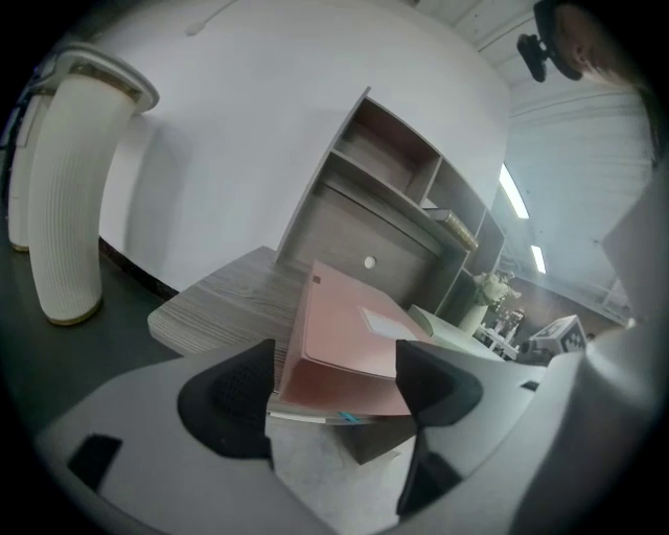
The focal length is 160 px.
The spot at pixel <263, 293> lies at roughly 24.5cm from the camera.
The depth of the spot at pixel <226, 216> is 46.7cm.
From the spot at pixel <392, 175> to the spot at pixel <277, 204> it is 42.4cm.
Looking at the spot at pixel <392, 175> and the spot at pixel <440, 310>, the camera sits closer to the spot at pixel <392, 175>.
